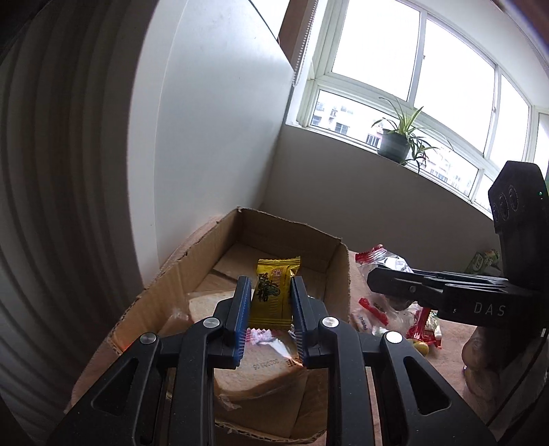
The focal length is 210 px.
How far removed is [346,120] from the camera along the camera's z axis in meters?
1.277

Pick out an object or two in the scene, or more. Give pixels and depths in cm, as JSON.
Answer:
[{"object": "yellow candy packet", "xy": [275, 292], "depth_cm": 11.6}]

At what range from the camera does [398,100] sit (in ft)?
3.540

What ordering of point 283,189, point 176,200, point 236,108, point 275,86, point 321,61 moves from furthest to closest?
point 321,61, point 283,189, point 275,86, point 236,108, point 176,200

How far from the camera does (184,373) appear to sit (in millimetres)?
51

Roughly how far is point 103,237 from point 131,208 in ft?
0.238

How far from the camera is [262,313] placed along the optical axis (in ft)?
0.363

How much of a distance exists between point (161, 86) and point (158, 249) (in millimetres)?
175

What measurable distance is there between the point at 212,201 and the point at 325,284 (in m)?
0.226

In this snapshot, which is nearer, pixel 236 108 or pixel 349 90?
pixel 236 108

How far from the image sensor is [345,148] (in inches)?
26.55

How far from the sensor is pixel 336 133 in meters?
1.310

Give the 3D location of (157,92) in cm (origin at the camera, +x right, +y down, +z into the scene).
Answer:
(-9.2, -11.0, 12.7)

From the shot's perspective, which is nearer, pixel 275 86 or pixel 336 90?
pixel 275 86

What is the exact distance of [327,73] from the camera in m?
1.117

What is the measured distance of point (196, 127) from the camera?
0.220 metres

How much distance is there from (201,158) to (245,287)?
0.213 m

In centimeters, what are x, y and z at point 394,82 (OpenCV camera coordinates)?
(87.9, -103.8, 103.9)
